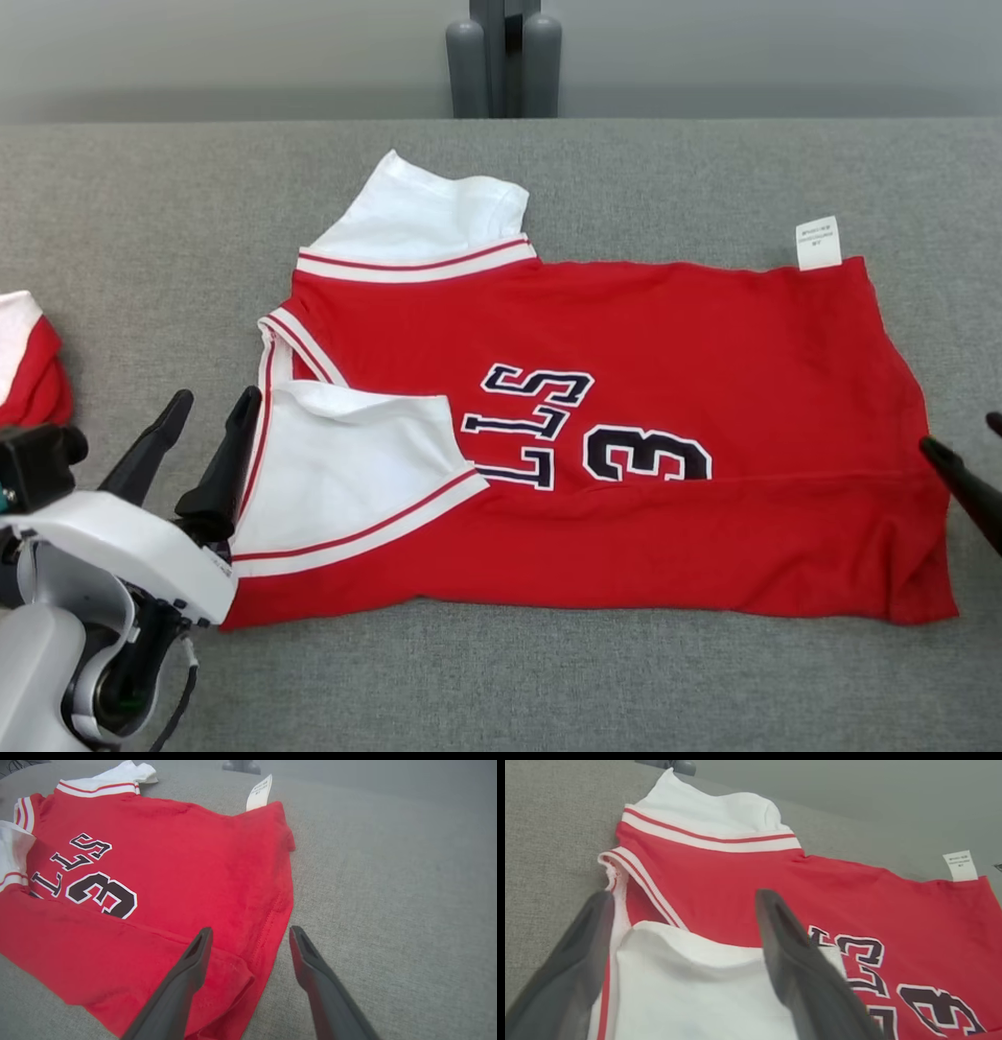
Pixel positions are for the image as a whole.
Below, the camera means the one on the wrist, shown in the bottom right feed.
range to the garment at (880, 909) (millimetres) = 328
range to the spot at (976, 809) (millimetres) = 918
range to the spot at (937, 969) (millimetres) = 307
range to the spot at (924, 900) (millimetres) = 376
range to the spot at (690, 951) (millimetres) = 185
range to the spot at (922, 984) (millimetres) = 282
